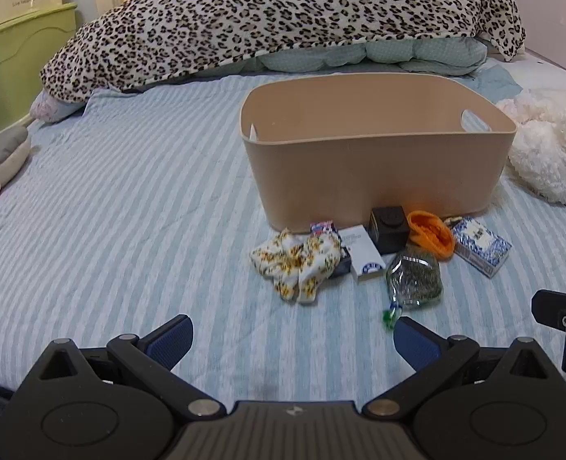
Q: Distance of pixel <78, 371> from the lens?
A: 2.6 in
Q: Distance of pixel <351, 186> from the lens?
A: 10.9 in
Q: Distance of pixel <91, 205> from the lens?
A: 16.2 in
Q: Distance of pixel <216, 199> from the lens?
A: 15.3 in
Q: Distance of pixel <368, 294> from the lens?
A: 10.4 in
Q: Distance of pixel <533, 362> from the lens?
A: 2.6 in
